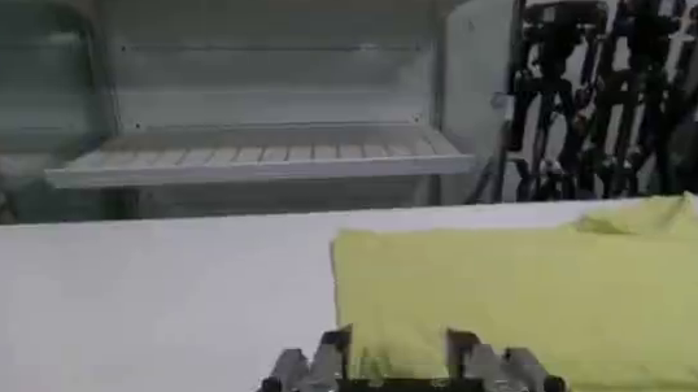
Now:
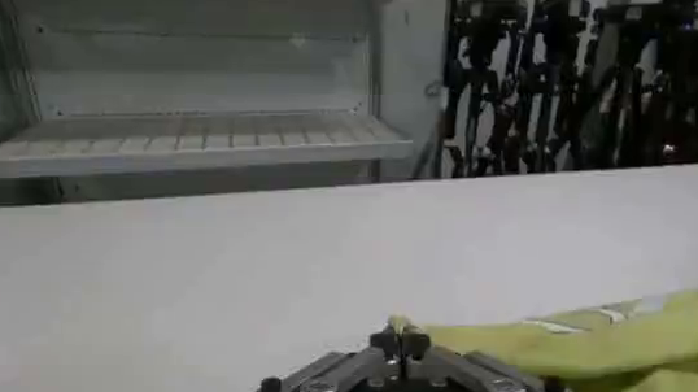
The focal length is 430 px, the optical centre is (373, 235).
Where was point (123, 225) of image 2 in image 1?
[162, 246]
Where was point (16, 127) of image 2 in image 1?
[99, 140]
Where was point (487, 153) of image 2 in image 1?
[557, 168]
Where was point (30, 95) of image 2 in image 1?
[114, 109]
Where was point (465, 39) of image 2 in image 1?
[535, 46]
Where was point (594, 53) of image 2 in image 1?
[690, 57]
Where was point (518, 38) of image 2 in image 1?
[596, 44]
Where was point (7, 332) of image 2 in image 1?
[26, 362]
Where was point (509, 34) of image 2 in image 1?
[585, 40]
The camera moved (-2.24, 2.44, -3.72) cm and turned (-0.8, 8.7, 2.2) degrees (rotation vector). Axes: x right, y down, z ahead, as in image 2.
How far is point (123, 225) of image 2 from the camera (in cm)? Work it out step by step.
In image 1: (162, 246)
Lens distortion: small
Corrected for the turn = (162, 246) rotated by (0.8, -8.7, -2.2) degrees = (74, 251)
Parallax in x = 74 - 123 = -49 px
Pixels from centre = 74 - 373 = -299 px
Depth = (focal length * move right - pixels from centre * move ahead) / parallax = (430 * (-2.24) - (-299) * (-3.72)) / (-49) = (-963.2 - 1112.28) / (-49) = -2075.48 / (-49) = 42.4 cm
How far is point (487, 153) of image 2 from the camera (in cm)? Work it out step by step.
In image 1: (557, 168)
Lens distortion: small
Corrected for the turn = (557, 168) rotated by (0.8, -8.7, -2.2) degrees = (482, 160)
Parallax in y = 160 - 153 = 7 px, too small to triangulate
Depth: about 115.6 cm
